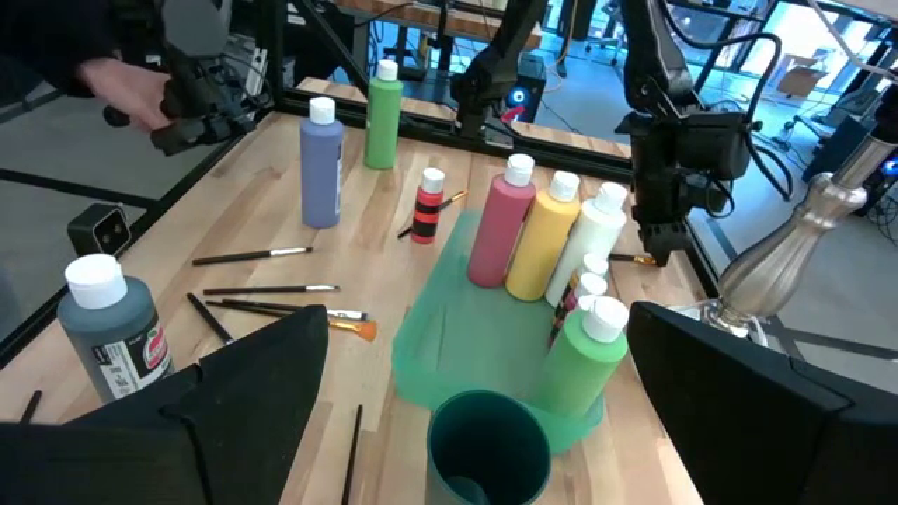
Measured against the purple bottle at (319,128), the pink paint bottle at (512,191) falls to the right in the image.
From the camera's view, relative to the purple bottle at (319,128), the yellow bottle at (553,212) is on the right.
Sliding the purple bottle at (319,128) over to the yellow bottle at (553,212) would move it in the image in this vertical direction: down.
